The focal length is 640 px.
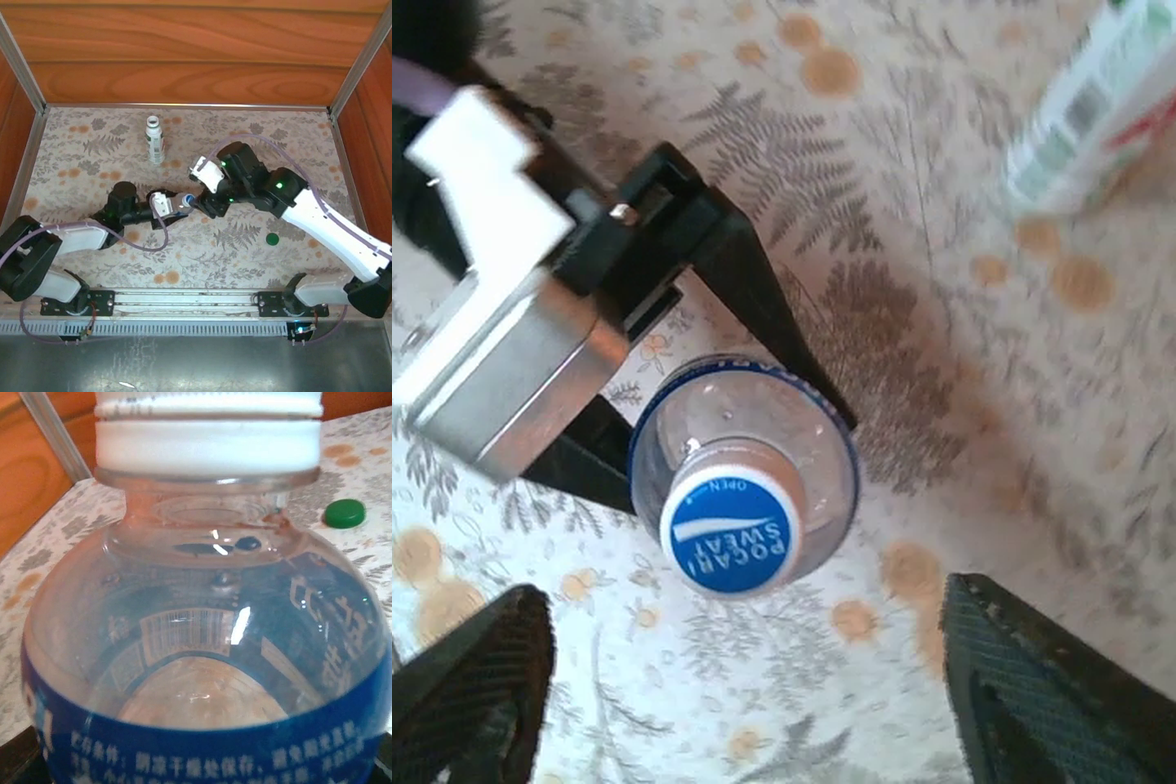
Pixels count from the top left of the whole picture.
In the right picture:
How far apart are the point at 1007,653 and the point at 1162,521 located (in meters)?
0.333

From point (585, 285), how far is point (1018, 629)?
0.095 meters

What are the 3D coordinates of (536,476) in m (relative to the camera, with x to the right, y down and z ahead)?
(-0.073, 0.025, 0.183)

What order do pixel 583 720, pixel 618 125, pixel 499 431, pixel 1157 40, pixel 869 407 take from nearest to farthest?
pixel 499 431 → pixel 1157 40 → pixel 583 720 → pixel 869 407 → pixel 618 125

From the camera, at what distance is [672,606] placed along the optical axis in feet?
1.071

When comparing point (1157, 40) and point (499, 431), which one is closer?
point (499, 431)

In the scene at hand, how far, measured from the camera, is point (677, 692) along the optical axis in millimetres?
315

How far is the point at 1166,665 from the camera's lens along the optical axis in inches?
13.09

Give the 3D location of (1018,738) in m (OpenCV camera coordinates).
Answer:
(0.029, 0.044, 0.081)

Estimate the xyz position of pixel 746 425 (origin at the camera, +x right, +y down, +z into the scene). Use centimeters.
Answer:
(-0.9, 0.8, 16.0)

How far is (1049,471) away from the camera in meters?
0.359

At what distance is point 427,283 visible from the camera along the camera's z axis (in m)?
0.373

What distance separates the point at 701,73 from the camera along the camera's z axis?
0.429 meters

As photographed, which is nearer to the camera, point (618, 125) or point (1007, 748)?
point (1007, 748)

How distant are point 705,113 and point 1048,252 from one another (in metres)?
0.235

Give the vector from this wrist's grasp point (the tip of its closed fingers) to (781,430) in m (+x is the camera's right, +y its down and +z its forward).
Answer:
(0.004, -0.023, 0.066)

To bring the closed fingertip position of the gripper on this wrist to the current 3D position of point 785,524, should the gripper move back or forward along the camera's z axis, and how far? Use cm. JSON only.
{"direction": "forward", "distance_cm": 3.1}

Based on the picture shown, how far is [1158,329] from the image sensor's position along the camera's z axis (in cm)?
38.9

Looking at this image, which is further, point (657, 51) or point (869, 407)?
point (657, 51)

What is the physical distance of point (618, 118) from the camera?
0.416m

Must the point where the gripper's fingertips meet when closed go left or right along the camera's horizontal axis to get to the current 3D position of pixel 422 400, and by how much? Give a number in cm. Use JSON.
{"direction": "left", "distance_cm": 6.3}

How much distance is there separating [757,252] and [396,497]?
0.911 feet

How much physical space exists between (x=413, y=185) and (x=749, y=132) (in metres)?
0.278

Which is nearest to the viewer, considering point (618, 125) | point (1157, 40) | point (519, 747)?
point (519, 747)

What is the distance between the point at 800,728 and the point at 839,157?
1.096 feet

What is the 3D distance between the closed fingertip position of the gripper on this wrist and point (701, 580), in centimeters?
3.4

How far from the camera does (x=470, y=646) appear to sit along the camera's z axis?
6.8 cm
